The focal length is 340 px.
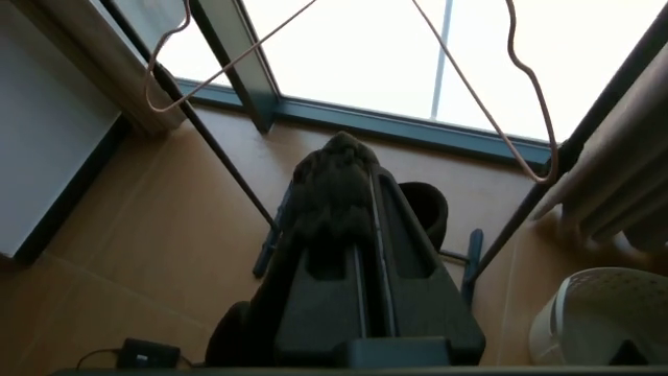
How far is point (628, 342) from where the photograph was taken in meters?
1.048

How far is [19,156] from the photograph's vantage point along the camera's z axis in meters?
1.535

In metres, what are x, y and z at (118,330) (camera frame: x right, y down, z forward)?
(-0.884, 0.588, 1.399)

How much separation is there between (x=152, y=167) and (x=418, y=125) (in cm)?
137.4

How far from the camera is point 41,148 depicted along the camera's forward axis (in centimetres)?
160.8

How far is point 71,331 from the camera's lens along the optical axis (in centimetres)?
143.5

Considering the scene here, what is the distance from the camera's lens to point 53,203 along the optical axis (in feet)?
5.568

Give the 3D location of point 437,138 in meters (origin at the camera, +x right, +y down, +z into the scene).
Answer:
(0.466, -0.221, 1.487)

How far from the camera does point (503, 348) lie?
1.140m

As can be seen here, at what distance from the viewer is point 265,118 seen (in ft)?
5.504

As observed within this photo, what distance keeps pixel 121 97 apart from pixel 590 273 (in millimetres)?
2045

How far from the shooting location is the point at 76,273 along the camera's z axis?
1579 mm

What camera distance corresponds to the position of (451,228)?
1347 millimetres

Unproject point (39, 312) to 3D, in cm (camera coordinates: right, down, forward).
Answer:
(-131.1, 55.5, 151.2)

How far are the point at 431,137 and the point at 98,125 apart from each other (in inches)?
68.76

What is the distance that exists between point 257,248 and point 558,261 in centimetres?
117.2

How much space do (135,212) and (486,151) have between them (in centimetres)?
166.7

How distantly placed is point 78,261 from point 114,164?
21.43 inches
